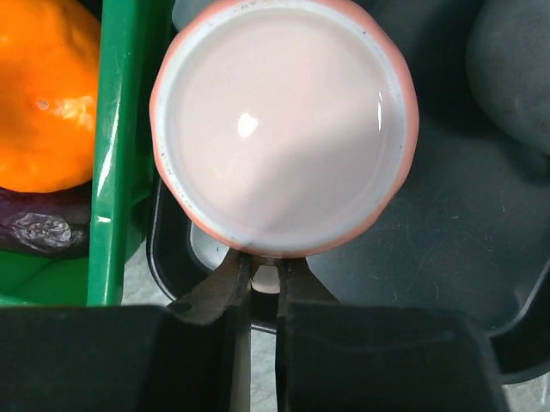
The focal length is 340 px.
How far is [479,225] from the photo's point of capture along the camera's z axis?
192 millimetres

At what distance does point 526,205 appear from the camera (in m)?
0.187

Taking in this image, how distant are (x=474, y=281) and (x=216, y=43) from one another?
19.7cm

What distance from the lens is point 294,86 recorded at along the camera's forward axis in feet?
0.304

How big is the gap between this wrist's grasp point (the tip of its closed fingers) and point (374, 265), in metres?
0.083

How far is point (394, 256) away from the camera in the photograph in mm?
201

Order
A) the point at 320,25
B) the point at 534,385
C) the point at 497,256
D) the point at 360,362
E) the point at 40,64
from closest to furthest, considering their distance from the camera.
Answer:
the point at 360,362 < the point at 320,25 < the point at 40,64 < the point at 497,256 < the point at 534,385

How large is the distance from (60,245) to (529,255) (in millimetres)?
257

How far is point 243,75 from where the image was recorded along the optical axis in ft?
0.305

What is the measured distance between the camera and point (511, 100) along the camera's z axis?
124 mm

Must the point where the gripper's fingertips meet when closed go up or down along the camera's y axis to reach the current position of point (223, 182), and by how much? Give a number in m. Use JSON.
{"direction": "up", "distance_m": 0.025}

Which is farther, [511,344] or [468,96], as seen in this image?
[511,344]

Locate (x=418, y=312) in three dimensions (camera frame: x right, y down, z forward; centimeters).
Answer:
(1.4, 1.1, 3.3)

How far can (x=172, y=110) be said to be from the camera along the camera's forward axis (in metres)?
0.096

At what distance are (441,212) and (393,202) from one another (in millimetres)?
28

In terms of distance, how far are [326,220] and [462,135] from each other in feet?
0.393

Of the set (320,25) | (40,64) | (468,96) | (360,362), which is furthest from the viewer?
(468,96)

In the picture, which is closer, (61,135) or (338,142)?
(338,142)

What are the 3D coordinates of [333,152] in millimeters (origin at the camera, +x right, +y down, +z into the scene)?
(15, -15, 97)

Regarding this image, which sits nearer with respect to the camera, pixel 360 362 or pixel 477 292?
pixel 360 362

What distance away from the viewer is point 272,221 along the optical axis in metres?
0.104

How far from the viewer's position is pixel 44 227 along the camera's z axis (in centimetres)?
16.1

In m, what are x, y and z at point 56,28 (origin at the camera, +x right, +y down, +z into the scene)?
(-0.081, -0.063, 0.120)

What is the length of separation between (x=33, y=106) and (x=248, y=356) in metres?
0.127

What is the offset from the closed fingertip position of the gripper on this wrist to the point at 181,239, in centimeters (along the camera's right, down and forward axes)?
(-5.4, 0.3, 5.0)

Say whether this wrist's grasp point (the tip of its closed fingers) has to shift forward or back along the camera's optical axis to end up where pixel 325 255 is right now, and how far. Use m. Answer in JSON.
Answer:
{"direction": "forward", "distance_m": 0.054}

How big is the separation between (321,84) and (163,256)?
5.37 inches
